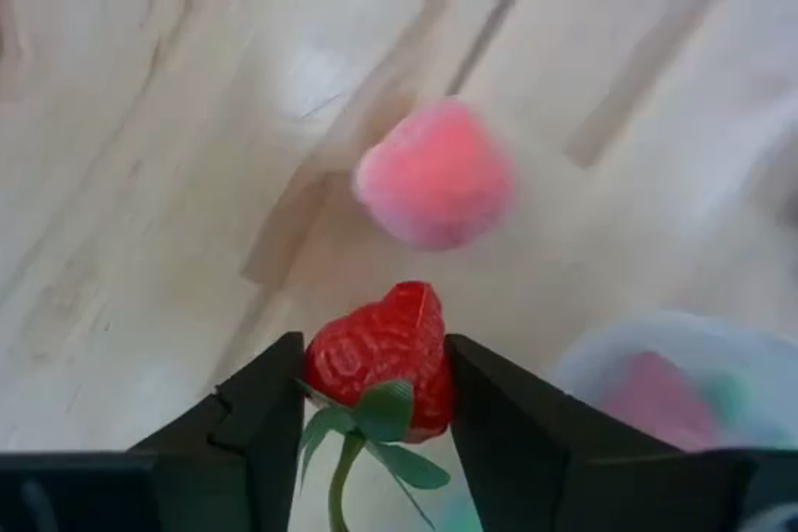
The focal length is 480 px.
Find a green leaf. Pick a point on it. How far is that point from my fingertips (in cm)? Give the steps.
Where the fingertips would meet: pixel (373, 354), depth ~ 11.0 cm
Green leaf: pixel (382, 413), depth ~ 8.8 cm
Ahead = object depth - fingertip depth = 8.8 - 11.0 = -2.2 cm
Right of the fingertips ~ 0.0 cm
Down from the fingertips ~ 0.7 cm
Distance = sqrt(ahead**2 + right**2 + down**2) = sqrt((-2.2)**2 + 0.0**2 + 0.7**2) = 2.3 cm
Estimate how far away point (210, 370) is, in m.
0.120
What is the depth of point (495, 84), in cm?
10.8
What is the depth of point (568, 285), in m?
0.136
